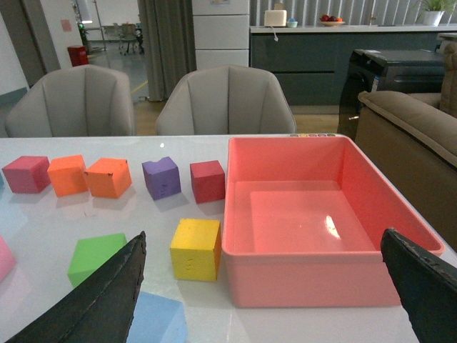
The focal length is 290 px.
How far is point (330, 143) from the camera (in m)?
0.59
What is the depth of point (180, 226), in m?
0.41
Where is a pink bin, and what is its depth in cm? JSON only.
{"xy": [311, 207], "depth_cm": 55.2}
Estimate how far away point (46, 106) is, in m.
1.03
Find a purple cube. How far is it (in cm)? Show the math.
Position in the image: (162, 173)
Endpoints: (158, 161), (166, 195)
Apparent size = sqrt((166 - 158)^2 + (195 - 161)^2) = 35 px
Actual size ≈ 7.2 cm
Distance = focal length * actual size / apparent size = 290 * 7.2 / 35 = 59.7 cm
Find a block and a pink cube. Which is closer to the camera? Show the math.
Block: pixel (196, 243), depth ≈ 38.5 cm
Pink cube: pixel (26, 174), depth ≈ 58.4 cm
Comparison: 38.5 < 58.4
Closer to the camera: block
